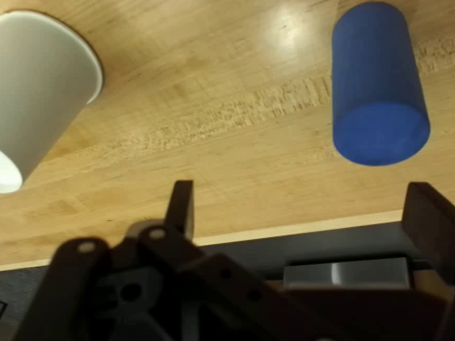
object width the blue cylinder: 35 mm.
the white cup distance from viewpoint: 203 mm.
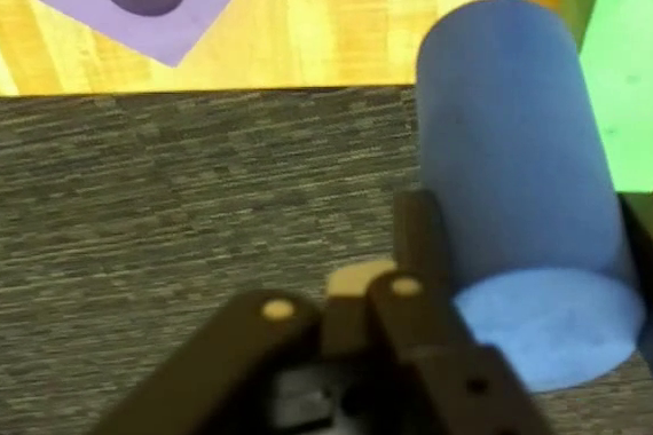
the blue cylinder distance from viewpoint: 169 mm.
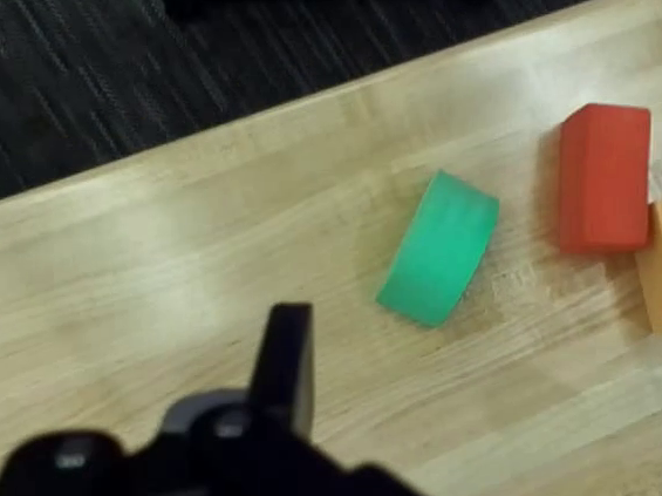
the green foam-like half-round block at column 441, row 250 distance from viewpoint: 436 mm.
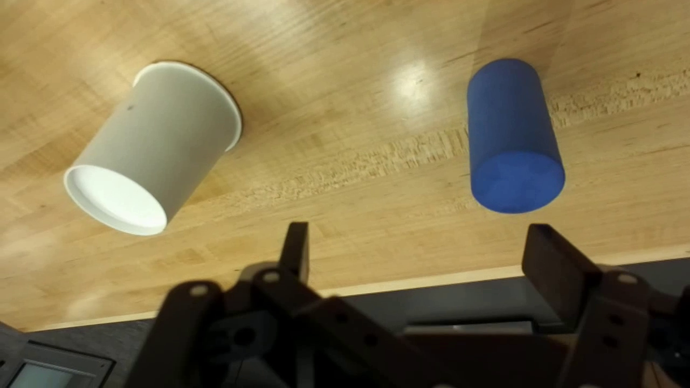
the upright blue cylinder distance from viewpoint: 166 mm.
